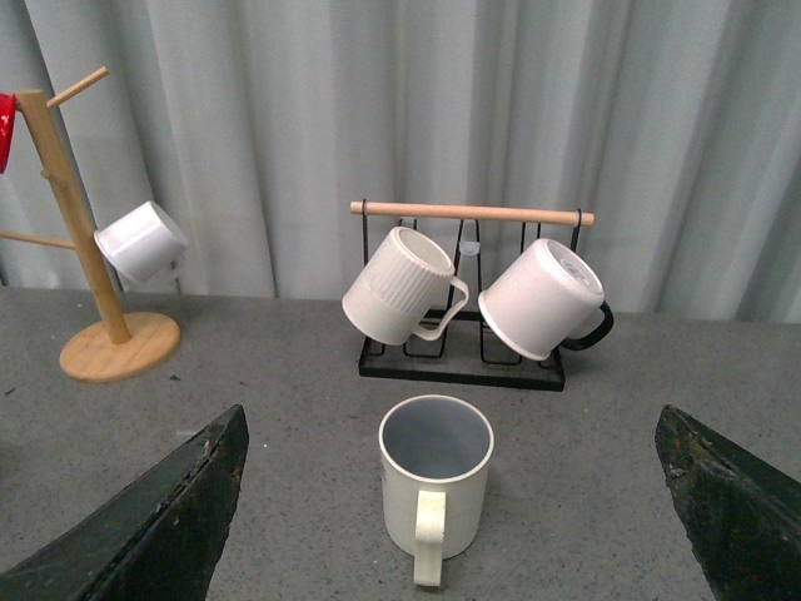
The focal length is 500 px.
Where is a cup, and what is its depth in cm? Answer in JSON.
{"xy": [434, 437], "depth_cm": 40.6}
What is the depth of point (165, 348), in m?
0.584
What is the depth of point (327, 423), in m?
0.493
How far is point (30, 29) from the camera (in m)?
0.546
